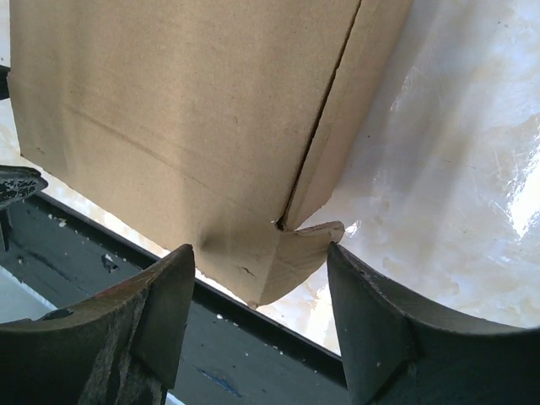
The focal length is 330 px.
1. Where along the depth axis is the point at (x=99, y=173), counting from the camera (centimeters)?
About 17.0 cm.
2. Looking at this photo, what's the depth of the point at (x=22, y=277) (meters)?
About 0.380 m.
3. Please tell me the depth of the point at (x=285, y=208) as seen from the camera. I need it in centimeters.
About 12.1 cm.
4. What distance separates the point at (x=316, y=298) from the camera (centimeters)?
About 19.7 cm.
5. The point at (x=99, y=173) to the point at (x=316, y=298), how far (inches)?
About 5.5 in.
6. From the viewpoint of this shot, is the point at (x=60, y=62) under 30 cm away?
Yep.
